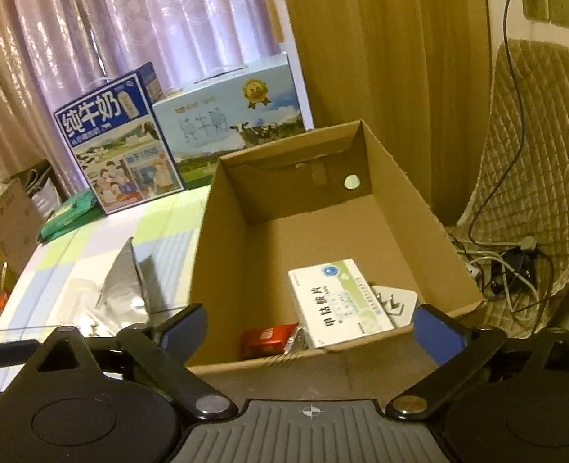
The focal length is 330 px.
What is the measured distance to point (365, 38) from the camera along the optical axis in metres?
0.656

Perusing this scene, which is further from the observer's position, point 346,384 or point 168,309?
point 168,309

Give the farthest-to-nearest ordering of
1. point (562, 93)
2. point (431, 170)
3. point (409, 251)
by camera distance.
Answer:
point (431, 170) > point (562, 93) > point (409, 251)

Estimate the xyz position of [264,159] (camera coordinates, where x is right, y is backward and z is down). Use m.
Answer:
(-0.030, -0.476, -0.103)

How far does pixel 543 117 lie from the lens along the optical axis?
49.9cm

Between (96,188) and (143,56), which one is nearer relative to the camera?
(96,188)

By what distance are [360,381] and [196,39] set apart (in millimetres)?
1532

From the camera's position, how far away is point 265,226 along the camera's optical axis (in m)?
0.534

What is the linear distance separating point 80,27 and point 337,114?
4.422 feet

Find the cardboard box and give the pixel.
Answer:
(240, 257)

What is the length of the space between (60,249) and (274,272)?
57.0 cm

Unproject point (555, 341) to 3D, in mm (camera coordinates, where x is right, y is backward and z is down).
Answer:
(71, -64, 30)

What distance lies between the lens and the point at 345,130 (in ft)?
1.495

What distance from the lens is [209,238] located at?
14.18 inches

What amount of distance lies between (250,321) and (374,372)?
20.7cm

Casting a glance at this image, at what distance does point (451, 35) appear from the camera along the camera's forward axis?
2.137 feet

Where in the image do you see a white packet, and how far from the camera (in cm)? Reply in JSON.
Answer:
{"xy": [341, 302], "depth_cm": 31.3}

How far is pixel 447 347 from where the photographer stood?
0.304 feet

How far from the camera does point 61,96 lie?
1.357 meters
